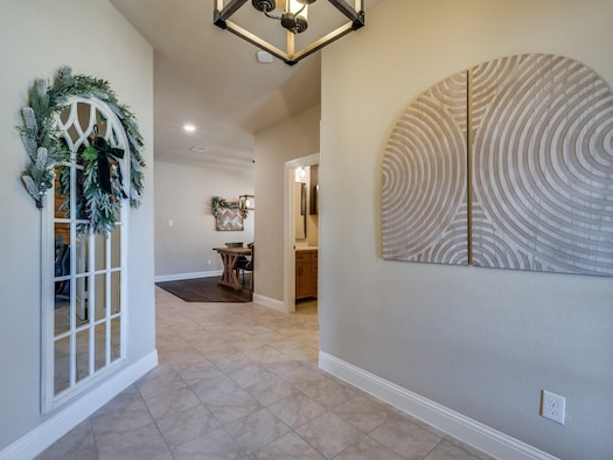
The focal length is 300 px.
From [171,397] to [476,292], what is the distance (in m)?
2.04

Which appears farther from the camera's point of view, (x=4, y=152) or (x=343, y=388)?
(x=343, y=388)

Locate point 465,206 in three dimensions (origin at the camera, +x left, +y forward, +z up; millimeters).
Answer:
(-855, 1670, 128)

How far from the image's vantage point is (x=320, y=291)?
2503 mm

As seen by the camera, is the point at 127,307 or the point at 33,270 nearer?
the point at 33,270

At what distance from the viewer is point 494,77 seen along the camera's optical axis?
157 cm

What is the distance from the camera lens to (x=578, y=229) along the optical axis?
134 centimetres

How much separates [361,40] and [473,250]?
168 centimetres

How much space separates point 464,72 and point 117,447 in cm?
272

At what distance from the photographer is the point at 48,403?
1487mm

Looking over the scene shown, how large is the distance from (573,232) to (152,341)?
111 inches

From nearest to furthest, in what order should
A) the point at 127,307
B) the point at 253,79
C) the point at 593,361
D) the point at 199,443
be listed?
the point at 593,361 → the point at 199,443 → the point at 127,307 → the point at 253,79

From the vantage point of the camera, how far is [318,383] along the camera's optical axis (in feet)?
7.36

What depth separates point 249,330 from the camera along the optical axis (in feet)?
11.0

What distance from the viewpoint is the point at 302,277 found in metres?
4.65

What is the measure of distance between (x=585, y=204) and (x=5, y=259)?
257cm

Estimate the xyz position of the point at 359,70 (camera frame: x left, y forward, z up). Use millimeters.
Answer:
(-378, 2237, 1163)

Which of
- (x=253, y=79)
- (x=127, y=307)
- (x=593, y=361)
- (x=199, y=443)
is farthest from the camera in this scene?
(x=253, y=79)

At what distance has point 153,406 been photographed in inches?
74.2

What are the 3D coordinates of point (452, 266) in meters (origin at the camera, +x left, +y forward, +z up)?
(-0.82, 1.74, -0.21)

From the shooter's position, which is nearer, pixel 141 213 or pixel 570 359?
pixel 570 359

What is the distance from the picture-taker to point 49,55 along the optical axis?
1.54 m

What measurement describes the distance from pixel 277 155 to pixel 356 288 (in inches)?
104
